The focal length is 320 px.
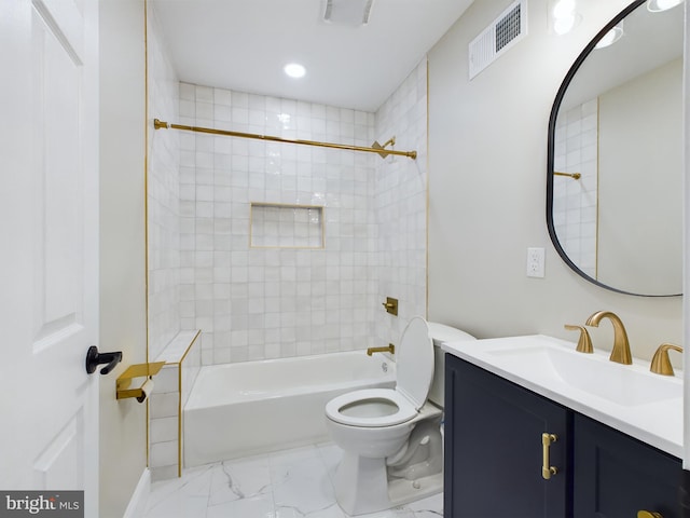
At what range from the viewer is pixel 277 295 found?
2719mm

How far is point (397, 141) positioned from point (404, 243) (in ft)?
2.71

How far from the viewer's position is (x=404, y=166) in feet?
8.02

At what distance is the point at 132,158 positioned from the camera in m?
1.42

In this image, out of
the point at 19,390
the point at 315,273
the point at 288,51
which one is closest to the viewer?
the point at 19,390

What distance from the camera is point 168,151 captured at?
2111 mm

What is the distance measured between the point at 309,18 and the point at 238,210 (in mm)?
1434

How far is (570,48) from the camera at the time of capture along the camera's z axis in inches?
48.1

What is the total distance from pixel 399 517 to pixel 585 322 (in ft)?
4.07

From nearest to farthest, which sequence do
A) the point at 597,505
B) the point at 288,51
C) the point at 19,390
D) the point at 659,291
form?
the point at 19,390
the point at 597,505
the point at 659,291
the point at 288,51

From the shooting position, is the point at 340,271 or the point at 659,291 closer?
the point at 659,291

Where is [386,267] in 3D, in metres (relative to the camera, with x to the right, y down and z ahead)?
(0.36, 0.07, 2.76)

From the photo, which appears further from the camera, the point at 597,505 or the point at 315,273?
the point at 315,273

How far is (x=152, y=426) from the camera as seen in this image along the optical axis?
1738 millimetres

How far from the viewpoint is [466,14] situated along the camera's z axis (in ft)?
5.82

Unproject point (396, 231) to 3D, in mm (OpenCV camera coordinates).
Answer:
(414, -223, 2590)

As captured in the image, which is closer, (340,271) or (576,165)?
(576,165)

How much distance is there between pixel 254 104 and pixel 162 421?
7.81ft

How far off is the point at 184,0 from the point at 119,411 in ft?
6.66

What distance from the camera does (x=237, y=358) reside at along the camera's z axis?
2615 mm

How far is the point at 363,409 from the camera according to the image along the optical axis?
184 cm

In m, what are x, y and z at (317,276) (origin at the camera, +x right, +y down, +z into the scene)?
(-0.24, 0.16, 2.82)

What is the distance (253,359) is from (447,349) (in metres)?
1.92
